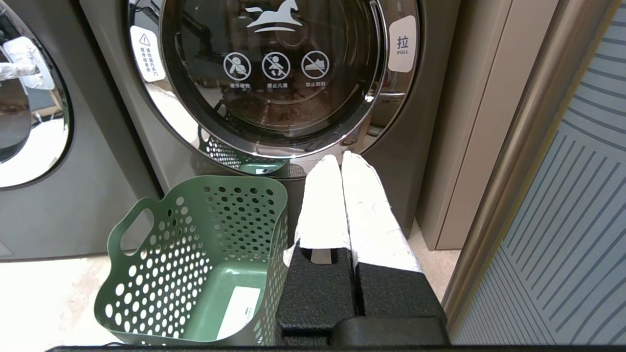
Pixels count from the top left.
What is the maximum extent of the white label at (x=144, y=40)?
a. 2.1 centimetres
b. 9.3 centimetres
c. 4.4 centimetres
b
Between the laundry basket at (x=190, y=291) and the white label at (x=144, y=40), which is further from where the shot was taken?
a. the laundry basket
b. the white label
a
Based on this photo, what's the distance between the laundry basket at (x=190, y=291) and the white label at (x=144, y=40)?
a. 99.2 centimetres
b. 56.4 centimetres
b
